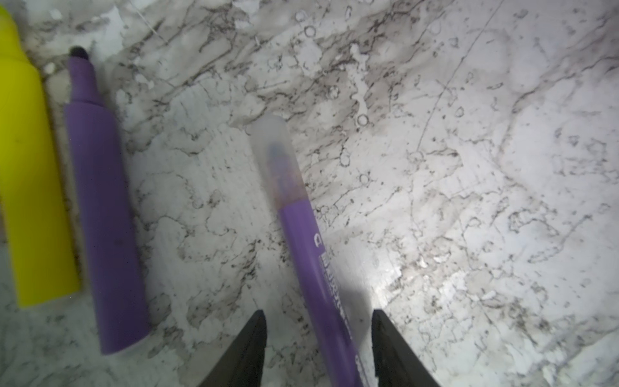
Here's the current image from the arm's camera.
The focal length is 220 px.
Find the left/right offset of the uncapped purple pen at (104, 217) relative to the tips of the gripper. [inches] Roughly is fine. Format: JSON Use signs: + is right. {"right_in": -3}
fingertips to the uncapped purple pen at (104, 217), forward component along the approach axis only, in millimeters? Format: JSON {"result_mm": 12}
